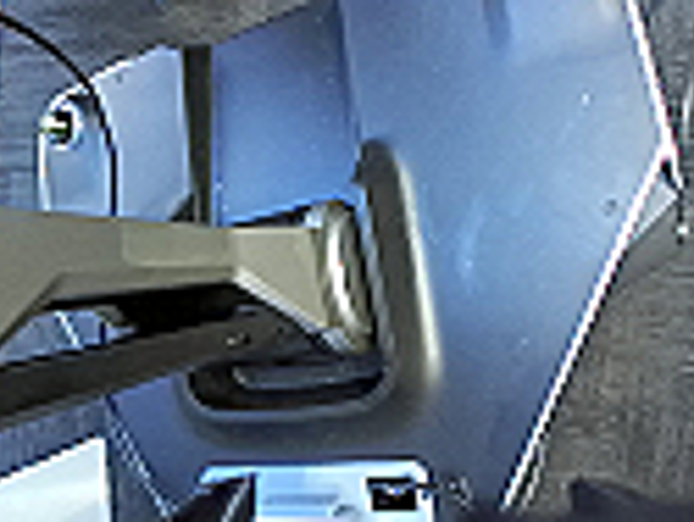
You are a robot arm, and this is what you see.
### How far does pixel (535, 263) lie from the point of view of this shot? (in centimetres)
Estimated at 38.8 cm.

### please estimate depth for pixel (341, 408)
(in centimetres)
Somewhere near 41.9 cm.

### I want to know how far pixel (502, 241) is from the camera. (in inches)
Roughly 15.7 in.

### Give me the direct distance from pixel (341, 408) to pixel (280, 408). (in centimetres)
Approximately 6.1 cm.

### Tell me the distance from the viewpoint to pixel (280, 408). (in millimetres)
It's 440 mm away.

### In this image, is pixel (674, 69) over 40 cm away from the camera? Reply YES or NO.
YES

